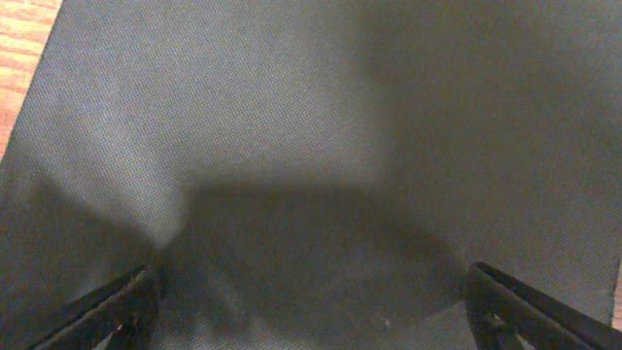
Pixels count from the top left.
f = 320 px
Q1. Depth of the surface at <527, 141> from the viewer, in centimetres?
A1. 10.2 cm

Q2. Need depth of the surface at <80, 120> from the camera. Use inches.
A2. 4.2 in

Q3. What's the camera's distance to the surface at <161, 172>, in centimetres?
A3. 10.4 cm

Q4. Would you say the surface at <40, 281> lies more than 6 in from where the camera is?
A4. No

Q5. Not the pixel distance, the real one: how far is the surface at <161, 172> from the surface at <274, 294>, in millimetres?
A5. 54 mm

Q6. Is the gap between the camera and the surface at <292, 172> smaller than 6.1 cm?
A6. No

